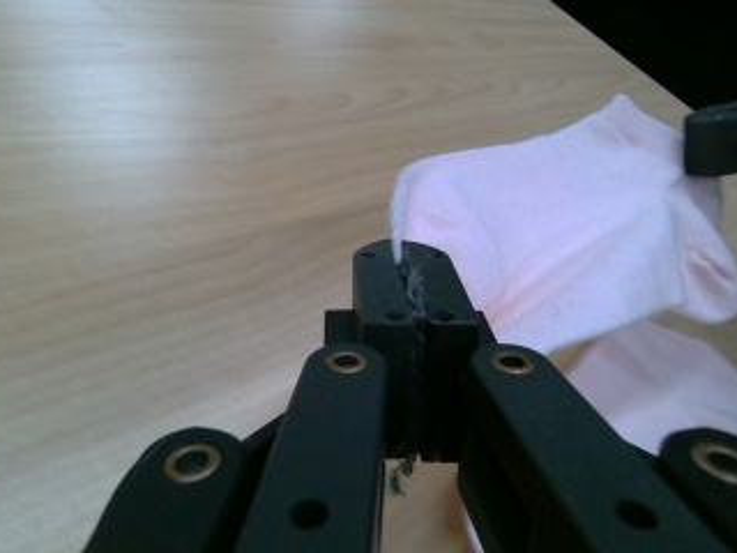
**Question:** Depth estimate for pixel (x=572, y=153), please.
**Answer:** 187 millimeters

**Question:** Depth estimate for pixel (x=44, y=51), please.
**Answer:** 241 millimeters

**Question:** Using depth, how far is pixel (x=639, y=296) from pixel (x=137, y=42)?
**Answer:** 276 millimeters

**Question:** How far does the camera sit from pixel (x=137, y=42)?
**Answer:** 270 millimeters

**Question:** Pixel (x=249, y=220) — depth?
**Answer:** 217 millimeters

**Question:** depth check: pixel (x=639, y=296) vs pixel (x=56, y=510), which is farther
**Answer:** pixel (x=639, y=296)

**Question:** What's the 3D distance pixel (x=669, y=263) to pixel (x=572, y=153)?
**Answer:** 51 millimeters

